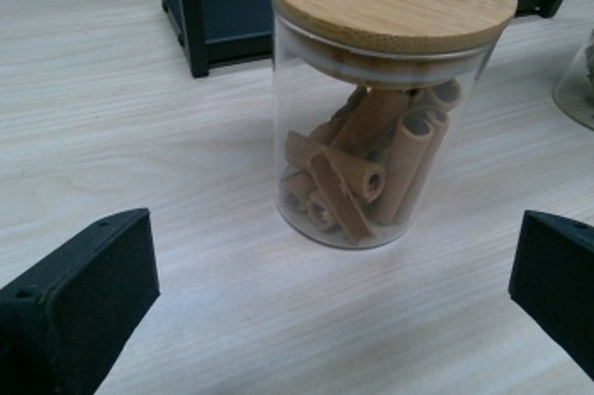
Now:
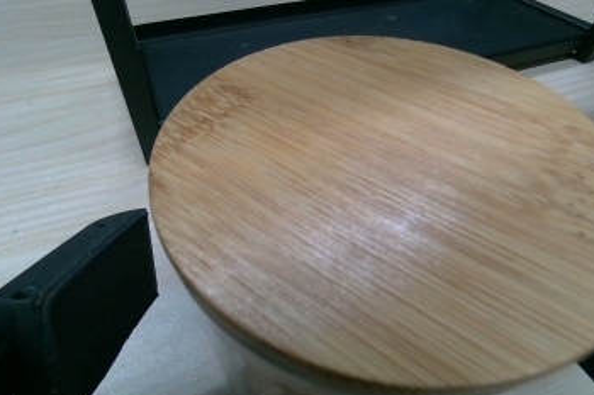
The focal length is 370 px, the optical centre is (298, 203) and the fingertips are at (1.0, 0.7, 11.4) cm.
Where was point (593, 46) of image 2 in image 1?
[552, 4]
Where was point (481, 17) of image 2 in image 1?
out of view
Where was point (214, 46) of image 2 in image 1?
out of view
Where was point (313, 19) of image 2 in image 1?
out of view
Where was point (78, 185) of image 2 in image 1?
[140, 89]
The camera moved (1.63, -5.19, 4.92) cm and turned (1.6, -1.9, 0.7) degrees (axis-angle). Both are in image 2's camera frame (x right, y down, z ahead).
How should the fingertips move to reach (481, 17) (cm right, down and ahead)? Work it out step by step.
Same point in image 1: out of view, so can't triangulate
Depth ≈ 26.2 cm
Right of the camera ≈ 13.1 cm
Down from the camera ≈ -13.3 cm
Offset = (right, down, depth) − fingertips = (13.1, -13.3, 26.2) − (1.0, 0.7, 11.4) = (12.1, -14.0, 14.8) cm
Between the fingers? no
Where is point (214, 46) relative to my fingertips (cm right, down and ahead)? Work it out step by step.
Same point in image 1: out of view, so can't triangulate
Depth ≈ 22.7 cm
Right of the camera = (x − centre x) × depth ÷ focal length = (214 − 298) × 22.7 ÷ 370 = -5.2 cm
Down from the camera = (y − centre y) × depth ÷ focal length = (46 − 203) × 22.7 ÷ 370 = -9.6 cm
Offset = (right, down, depth) − fingertips = (-5.2, -9.6, 22.7) − (1.0, 0.7, 11.4) = (-6.2, -10.3, 11.3) cm
Between the fingers? no
